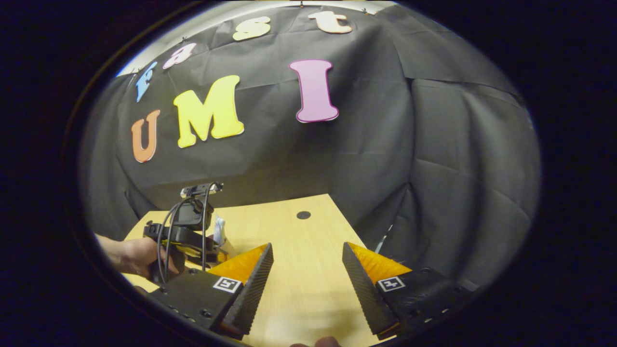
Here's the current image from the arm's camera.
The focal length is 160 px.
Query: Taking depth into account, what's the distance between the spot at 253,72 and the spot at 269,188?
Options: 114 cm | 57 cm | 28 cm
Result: 57 cm
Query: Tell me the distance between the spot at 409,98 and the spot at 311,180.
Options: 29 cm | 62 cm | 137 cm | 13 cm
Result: 62 cm
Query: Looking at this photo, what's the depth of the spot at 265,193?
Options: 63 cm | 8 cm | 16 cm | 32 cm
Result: 63 cm
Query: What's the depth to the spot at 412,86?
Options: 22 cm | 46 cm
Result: 46 cm
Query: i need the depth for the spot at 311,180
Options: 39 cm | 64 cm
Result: 64 cm
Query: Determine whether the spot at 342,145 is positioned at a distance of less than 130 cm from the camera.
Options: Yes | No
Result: Yes
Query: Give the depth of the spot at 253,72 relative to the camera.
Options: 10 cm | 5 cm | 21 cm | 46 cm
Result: 46 cm
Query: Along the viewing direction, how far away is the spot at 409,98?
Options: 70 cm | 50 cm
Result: 50 cm
